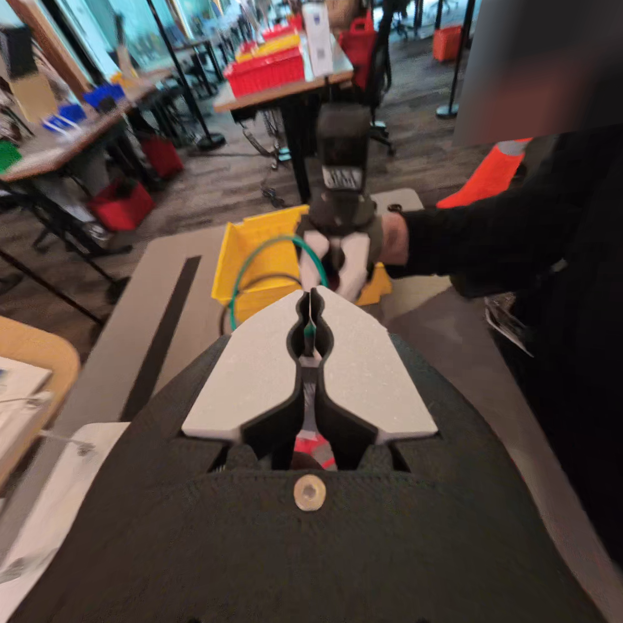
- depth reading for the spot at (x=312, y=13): 118.6 centimeters
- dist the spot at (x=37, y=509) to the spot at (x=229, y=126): 444.8 centimeters
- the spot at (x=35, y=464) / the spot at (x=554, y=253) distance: 83.3 centimeters
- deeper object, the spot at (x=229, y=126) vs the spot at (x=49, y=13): the spot at (x=49, y=13)
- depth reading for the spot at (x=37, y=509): 38.1 centimeters
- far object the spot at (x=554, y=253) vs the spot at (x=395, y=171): the spot at (x=395, y=171)
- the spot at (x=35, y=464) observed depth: 42.7 centimeters
